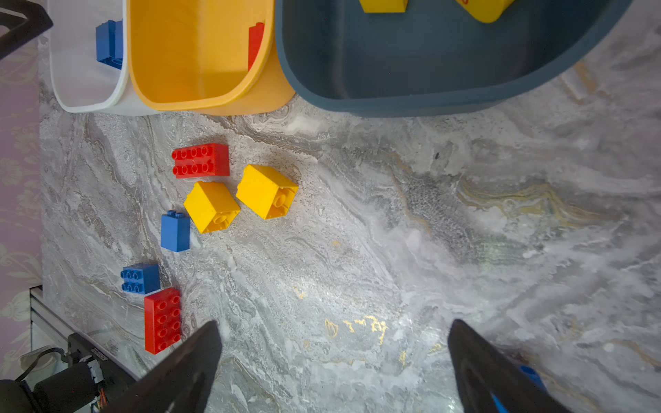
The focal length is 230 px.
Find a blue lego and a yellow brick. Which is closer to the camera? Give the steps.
Blue lego: at (175, 224), depth ≈ 27.5 cm
Yellow brick: at (267, 191), depth ≈ 19.8 cm
Compare the depths: 19.8 < 27.5
Closer to the camera: yellow brick
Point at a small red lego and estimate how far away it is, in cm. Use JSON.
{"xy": [203, 159], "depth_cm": 24.7}
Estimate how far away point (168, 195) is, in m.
0.303
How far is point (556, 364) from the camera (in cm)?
14.9
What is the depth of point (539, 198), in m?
0.149
